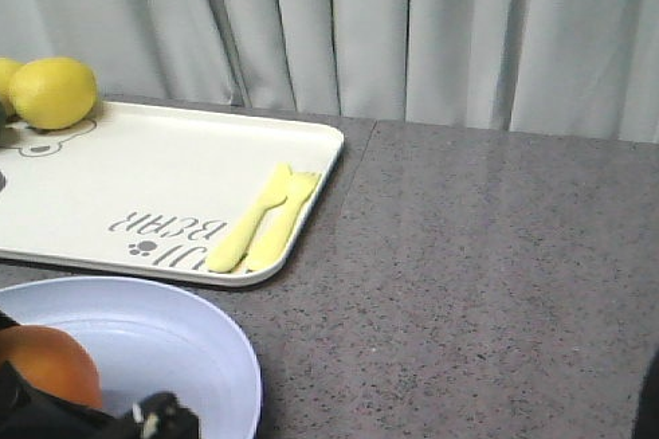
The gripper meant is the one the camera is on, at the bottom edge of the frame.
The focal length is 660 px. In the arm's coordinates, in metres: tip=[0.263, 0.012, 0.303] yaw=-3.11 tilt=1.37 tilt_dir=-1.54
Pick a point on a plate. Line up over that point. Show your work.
Plate: pixel (153, 336)
Spot straight below the gripper: below the image
Gap right in the image ~ -0.150 m
Gap up in the image ~ 0.228 m
Image right, in the arm's axes = (cos(yaw), sin(yaw)) = (cos(-3.11), sin(-3.11)) = (-1.000, -0.032)
Image up, in the arm's axes = (-sin(yaw), cos(yaw)) = (0.032, -1.000)
Move = gap right * image right + gap up * image up = -0.150 * (-1.000, -0.032) + 0.228 * (0.032, -1.000) = (0.157, -0.223) m
Target = tip + move = (0.263, 0.012) + (0.157, -0.223) = (0.420, -0.211) m
Distance to move = sqrt(0.157**2 + (-0.223)**2) = 0.273 m
Already lined up (within 0.02 m)? 0.273 >= 0.02, so no
